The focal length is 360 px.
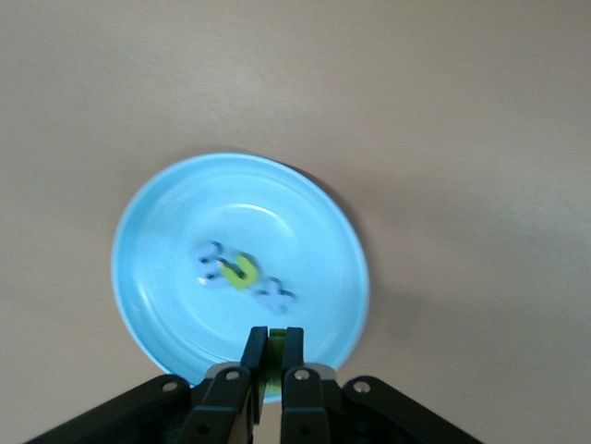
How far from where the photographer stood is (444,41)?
0.240 meters

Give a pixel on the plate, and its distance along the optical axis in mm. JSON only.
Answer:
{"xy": [185, 213], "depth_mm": 281}

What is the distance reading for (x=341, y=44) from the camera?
0.818 ft

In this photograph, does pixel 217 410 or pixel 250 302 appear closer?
pixel 217 410

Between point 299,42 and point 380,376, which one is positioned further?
point 380,376

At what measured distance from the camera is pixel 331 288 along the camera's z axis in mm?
275

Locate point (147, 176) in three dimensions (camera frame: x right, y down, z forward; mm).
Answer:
(-123, -40, 289)

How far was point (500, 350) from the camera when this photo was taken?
0.279m

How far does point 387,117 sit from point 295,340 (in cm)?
17.7

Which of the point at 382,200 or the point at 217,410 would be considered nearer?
the point at 217,410

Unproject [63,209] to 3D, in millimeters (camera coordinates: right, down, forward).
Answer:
(-202, -14, 306)

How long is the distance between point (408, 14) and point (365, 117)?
0.238 feet

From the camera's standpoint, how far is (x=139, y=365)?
12.90 inches

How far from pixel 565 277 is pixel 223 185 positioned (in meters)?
0.262

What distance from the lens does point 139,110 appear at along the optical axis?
278mm

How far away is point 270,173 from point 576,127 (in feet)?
0.693

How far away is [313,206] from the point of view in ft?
0.852

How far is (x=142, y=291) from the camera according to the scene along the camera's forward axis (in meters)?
0.294
